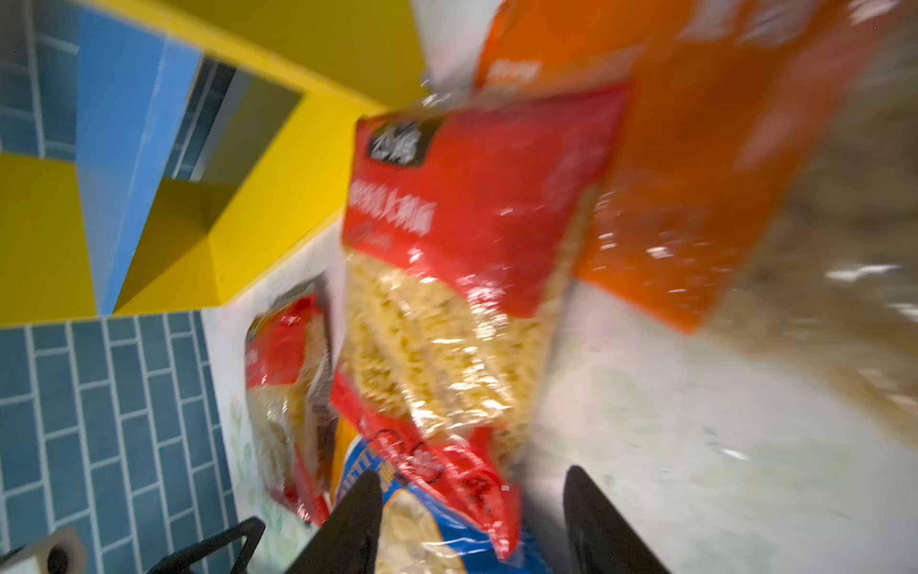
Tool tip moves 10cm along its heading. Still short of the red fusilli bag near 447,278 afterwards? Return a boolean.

false

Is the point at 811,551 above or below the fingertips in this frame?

below

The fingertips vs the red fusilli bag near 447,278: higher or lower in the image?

lower

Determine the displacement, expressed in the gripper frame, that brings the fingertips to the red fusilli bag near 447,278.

left: 0.7cm, up: 2.7cm, forward: 7.8cm

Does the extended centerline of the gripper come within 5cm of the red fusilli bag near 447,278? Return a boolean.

true

